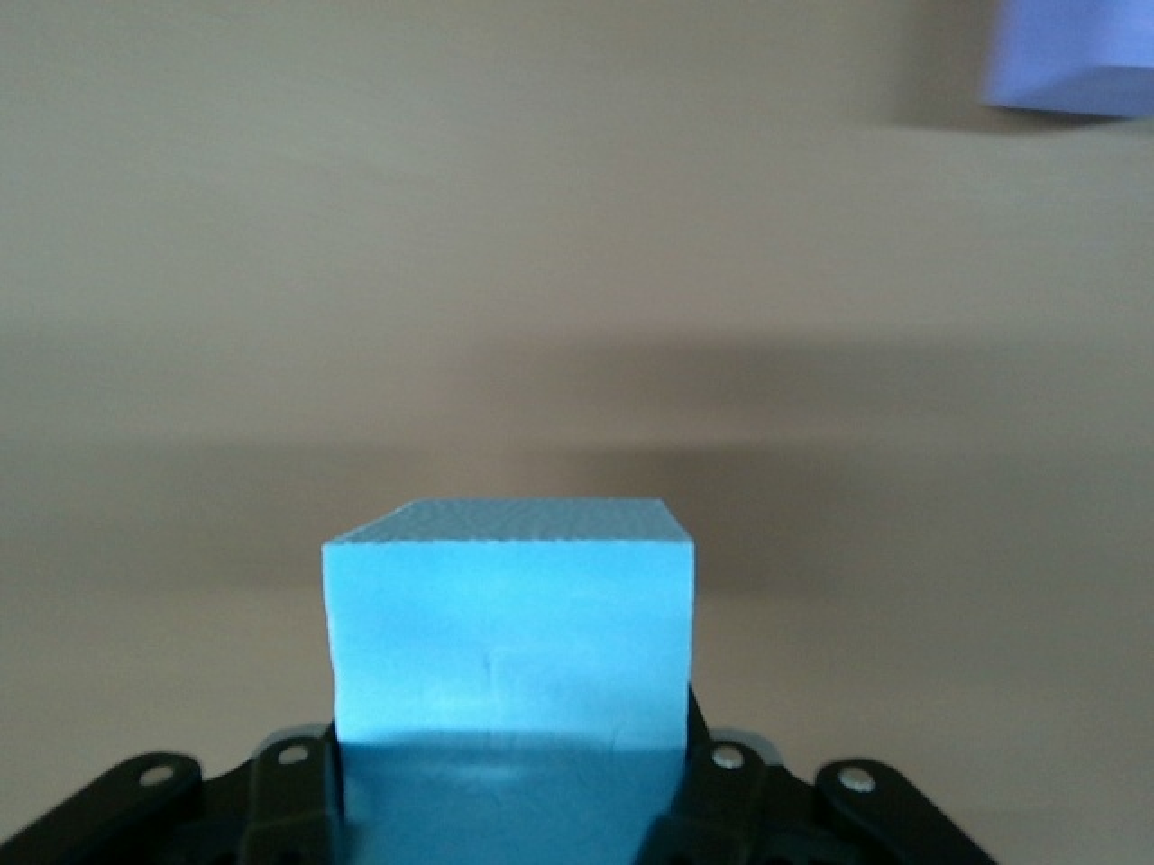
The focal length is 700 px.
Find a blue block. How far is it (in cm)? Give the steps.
Pixel: (511, 638)
Endpoints: (336, 682), (687, 682)
Size in the image = 687 - 336 = 351 px
Actual size ≈ 5.8 cm
Distance = focal length · actual size / size in the image = 700 · 5.8 / 351 = 11.6 cm
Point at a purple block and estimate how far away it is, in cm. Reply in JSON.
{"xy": [1068, 54], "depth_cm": 21.9}
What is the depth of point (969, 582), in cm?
31.2
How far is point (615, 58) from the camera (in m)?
0.25
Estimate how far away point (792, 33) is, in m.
0.25
